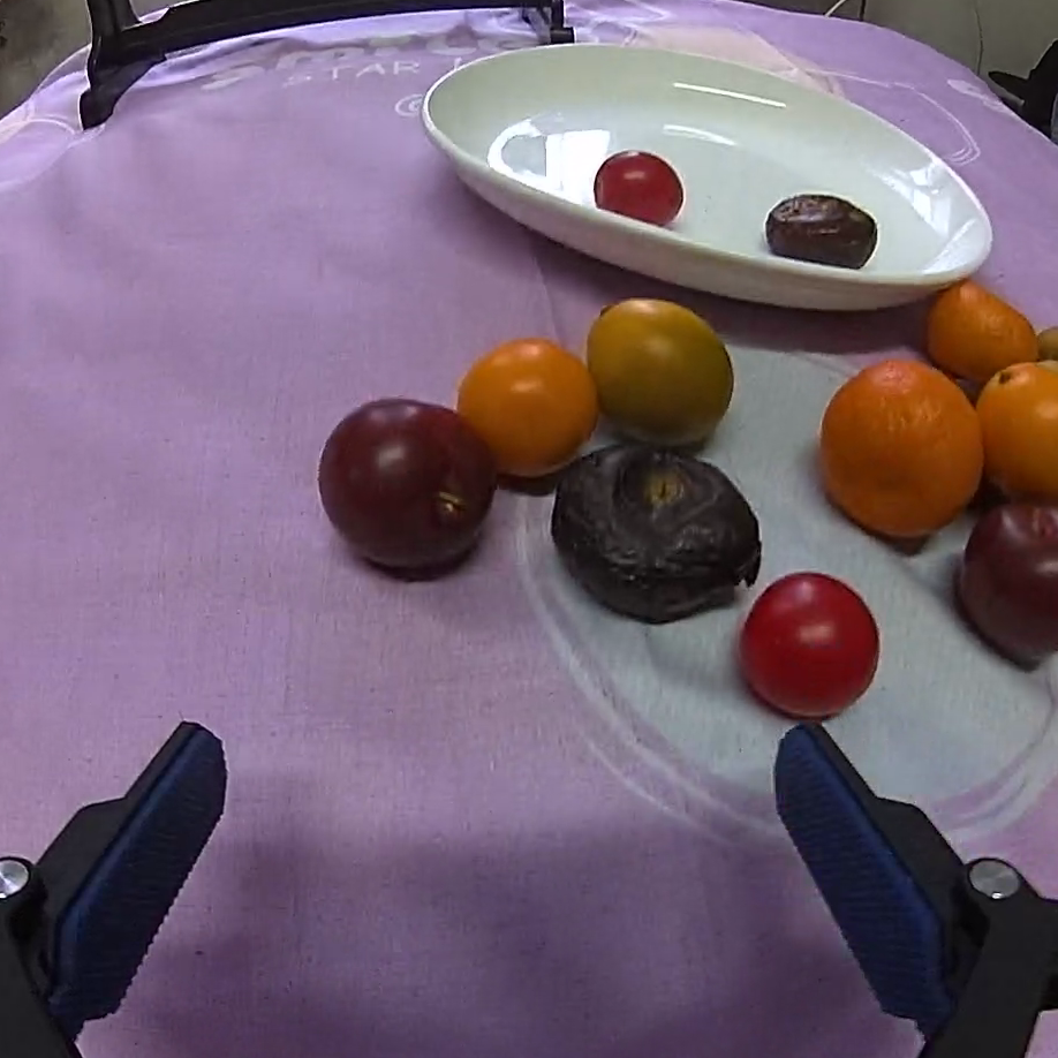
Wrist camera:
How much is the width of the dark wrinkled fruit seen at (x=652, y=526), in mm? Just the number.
44
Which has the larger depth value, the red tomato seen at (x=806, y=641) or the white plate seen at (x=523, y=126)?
white plate
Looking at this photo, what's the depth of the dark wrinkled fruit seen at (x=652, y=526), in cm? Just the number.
15
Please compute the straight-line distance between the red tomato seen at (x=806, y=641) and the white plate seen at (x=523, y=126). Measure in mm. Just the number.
282
